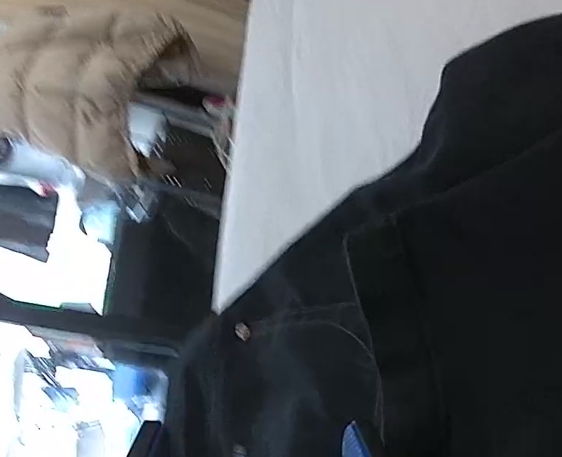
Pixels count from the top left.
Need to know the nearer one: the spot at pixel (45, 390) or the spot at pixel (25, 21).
The spot at pixel (25, 21).

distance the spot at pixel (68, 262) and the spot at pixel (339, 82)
Around 2.4 m.

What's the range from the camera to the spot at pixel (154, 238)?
Around 1.5 m.

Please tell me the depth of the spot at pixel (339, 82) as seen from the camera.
Around 0.3 m.

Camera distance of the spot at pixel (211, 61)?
Around 1.5 m.

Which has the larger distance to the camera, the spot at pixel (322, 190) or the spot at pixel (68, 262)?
The spot at pixel (68, 262).

